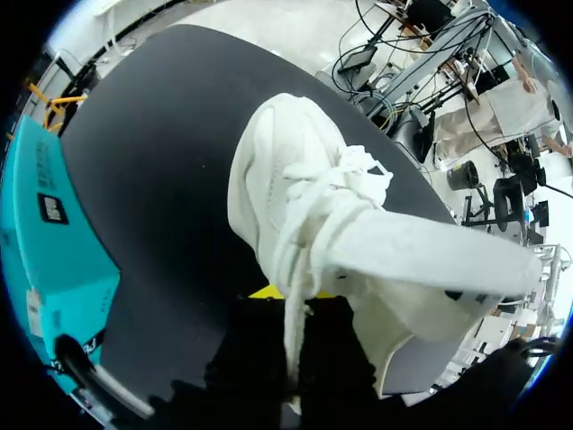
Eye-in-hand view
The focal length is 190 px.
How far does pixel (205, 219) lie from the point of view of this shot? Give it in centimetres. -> 20.5 centimetres
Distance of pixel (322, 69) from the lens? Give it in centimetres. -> 74.7 centimetres
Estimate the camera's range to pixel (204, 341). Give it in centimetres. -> 18.9 centimetres
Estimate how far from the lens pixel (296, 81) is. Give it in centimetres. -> 24.4 centimetres
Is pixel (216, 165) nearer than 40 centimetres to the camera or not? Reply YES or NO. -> YES
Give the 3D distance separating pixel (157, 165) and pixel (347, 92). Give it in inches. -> 36.4 inches
